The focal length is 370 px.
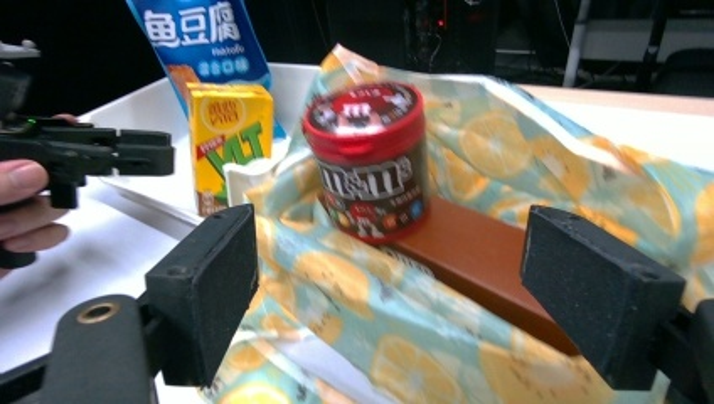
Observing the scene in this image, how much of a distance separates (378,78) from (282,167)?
0.292ft

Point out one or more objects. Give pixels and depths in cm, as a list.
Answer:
- lemon-print cloth bag (541,169): 24.1 cm

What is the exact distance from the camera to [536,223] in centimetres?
9.1

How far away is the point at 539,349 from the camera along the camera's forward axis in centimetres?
15.0

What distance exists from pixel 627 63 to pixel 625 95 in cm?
151.9

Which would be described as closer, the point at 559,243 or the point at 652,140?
the point at 559,243

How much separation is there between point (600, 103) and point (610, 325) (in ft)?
1.519

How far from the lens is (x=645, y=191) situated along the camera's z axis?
17.8cm

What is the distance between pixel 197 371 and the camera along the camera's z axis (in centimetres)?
6.8

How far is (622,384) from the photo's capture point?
69 millimetres

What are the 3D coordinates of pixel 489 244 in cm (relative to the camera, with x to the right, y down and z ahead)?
(7.4, 2.3, 20.3)

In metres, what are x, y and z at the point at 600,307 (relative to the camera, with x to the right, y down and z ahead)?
(0.048, 0.021, 0.071)

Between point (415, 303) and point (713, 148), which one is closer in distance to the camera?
point (415, 303)

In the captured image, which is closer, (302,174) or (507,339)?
(507,339)

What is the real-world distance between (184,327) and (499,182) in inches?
9.41

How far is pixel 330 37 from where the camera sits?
5.191 feet

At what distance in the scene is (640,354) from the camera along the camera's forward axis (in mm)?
67

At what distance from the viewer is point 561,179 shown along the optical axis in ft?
0.743
